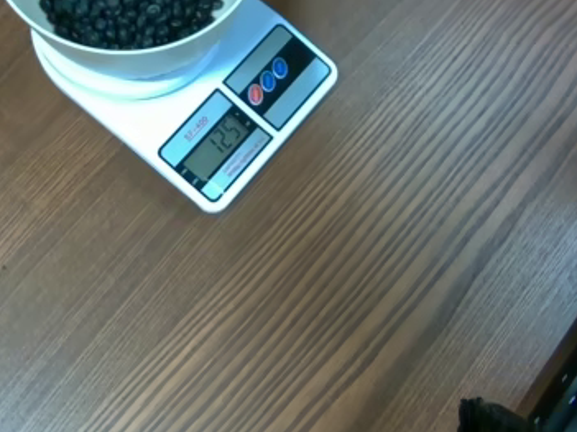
I'd like the distance from the camera to the spot at (191, 206). Answer in millimeters.
Approximately 389 millimetres.
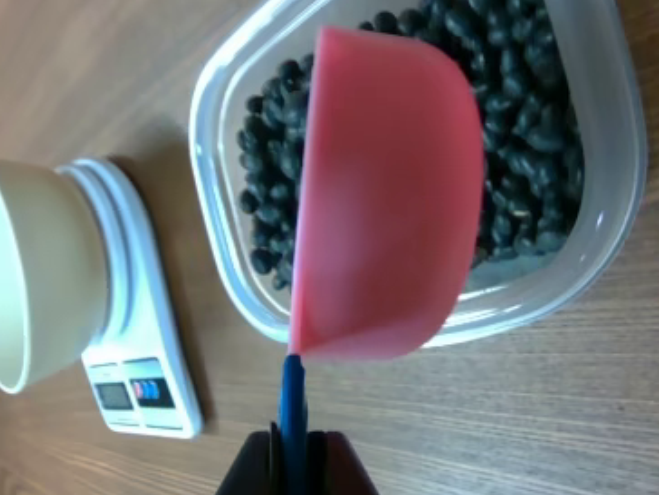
I'd like the distance from the camera to the spot at (270, 44). Answer in millimeters.
Approximately 210 millimetres.
